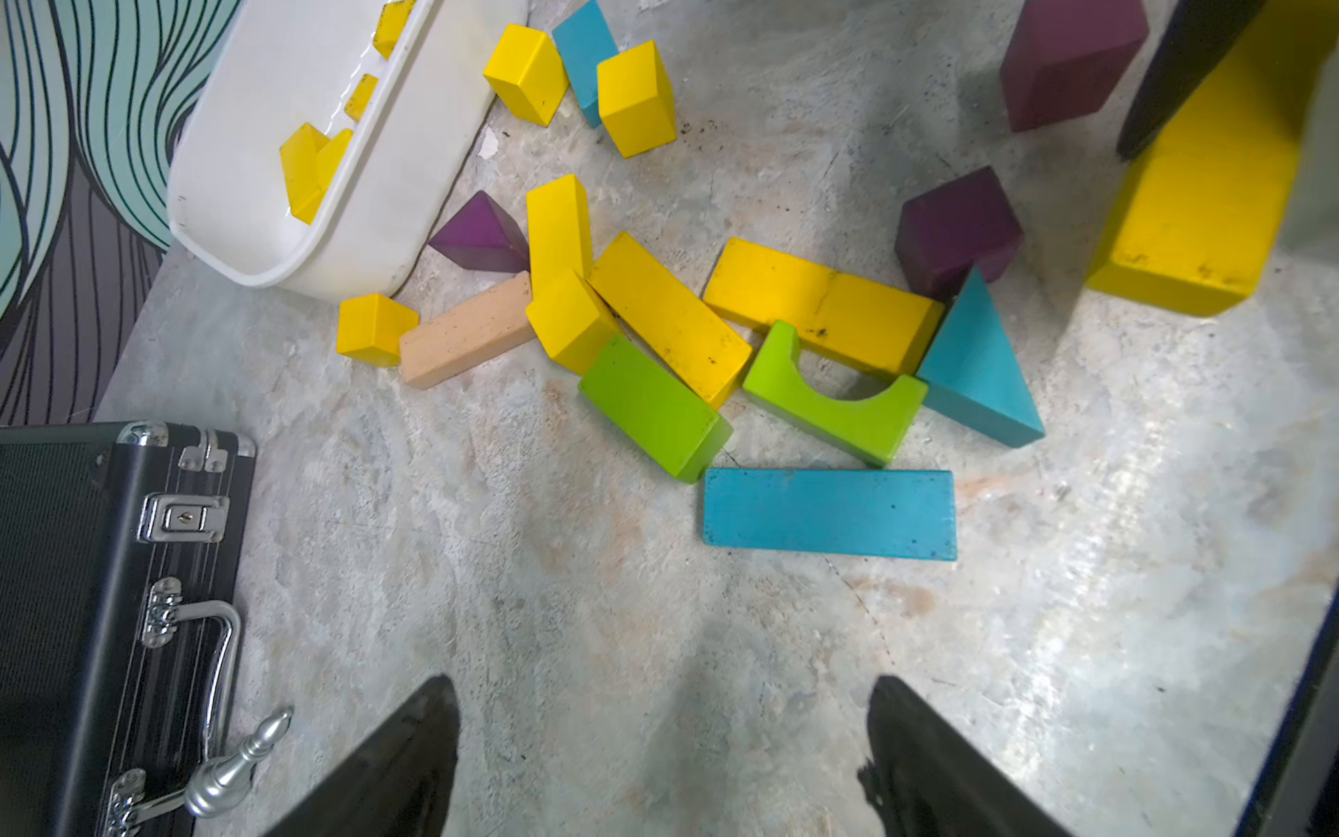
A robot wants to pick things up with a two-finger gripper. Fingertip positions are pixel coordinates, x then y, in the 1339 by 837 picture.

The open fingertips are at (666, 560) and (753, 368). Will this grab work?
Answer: No

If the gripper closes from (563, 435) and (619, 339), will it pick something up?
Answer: No

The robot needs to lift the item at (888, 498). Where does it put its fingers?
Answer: [[669, 499], [727, 382]]

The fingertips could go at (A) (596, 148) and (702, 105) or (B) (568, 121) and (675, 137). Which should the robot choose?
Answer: A

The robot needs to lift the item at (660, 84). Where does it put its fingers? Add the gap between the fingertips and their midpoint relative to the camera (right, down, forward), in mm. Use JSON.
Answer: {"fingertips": [[598, 131], [696, 95]], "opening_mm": 54, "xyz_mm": [-8, -150, 241]}

